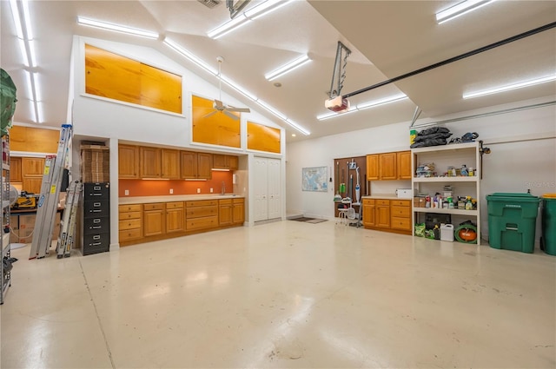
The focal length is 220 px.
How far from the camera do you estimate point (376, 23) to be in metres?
2.33

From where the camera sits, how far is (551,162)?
430 centimetres

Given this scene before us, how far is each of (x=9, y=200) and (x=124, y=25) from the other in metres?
3.46

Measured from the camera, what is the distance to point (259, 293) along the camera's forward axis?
8.53ft

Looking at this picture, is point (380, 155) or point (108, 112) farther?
point (380, 155)

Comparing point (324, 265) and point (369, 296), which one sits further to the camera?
point (324, 265)

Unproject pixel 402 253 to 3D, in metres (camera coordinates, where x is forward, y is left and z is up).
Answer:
(4.09, -2.33, -1.28)

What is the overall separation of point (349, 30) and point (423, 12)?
0.71 metres

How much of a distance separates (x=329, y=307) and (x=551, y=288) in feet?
9.19

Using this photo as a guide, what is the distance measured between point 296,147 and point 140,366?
8.54m

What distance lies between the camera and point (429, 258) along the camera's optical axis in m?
3.79

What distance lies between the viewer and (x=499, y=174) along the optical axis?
15.8 feet

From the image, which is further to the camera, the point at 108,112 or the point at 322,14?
the point at 108,112

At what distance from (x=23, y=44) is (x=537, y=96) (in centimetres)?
993

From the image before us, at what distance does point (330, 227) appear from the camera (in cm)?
657

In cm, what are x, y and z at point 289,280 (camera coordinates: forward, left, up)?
(293, -16, -129)

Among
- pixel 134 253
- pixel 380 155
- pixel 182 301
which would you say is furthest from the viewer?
pixel 380 155

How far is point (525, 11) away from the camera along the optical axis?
2275 mm

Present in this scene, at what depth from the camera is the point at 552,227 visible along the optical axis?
3828 mm

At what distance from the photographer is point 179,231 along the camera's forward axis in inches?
216

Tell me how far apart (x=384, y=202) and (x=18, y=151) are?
1212 centimetres

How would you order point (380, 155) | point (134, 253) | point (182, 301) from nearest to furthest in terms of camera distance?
point (182, 301) → point (134, 253) → point (380, 155)

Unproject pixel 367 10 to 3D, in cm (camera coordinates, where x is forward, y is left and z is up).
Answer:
(215, -88, 170)
